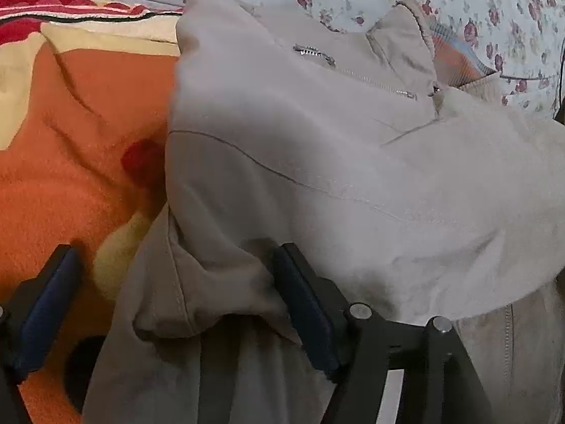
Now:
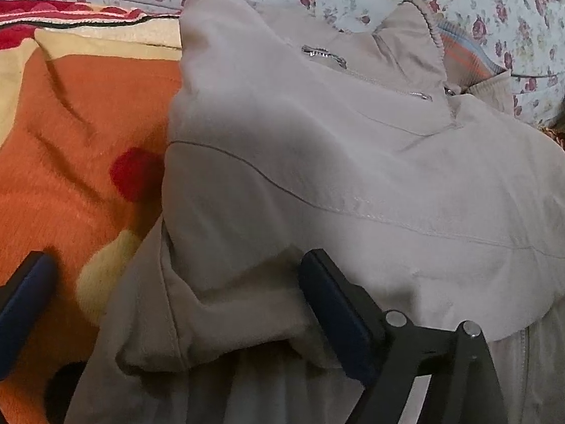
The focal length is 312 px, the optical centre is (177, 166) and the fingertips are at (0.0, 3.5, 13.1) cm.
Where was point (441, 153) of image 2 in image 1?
[425, 146]
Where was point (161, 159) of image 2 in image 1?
[163, 148]
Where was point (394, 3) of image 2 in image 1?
[388, 5]
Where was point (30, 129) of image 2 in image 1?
[44, 120]
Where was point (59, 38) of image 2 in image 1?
[65, 32]
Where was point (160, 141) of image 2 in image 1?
[167, 132]
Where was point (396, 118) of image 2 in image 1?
[385, 114]
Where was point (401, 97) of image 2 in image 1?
[387, 95]
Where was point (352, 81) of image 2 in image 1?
[340, 78]
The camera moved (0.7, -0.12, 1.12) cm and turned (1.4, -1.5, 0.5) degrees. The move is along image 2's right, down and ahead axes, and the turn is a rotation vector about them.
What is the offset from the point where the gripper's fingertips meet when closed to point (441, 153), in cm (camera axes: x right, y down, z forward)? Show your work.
In image 1: (425, 146)
Lens distortion: too large to triangulate
Depth by eye ≈ 13.8 cm
Right of the camera ≈ 15.9 cm
Down from the camera ≈ -0.8 cm
Offset = (right, down, depth) − fingertips = (15.9, -0.8, 13.8) − (0.0, 3.5, 13.1) = (15.9, -4.3, 0.7) cm
Would the fingertips close on that exact spot? no
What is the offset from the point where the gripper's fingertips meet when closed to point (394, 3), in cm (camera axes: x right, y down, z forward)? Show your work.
In image 1: (388, 5)
Lens distortion: too large to triangulate
Depth by eye ≈ 19.5 cm
Right of the camera ≈ 18.9 cm
Down from the camera ≈ -14.2 cm
Offset = (right, down, depth) − fingertips = (18.9, -14.2, 19.5) − (0.0, 3.5, 13.1) = (18.9, -17.7, 6.4) cm
Would the fingertips close on that exact spot? no
